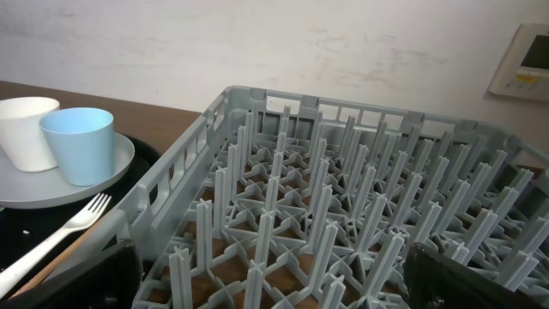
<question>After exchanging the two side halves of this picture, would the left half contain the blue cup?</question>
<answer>no</answer>
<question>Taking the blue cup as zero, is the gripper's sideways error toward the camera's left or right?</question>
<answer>right</answer>
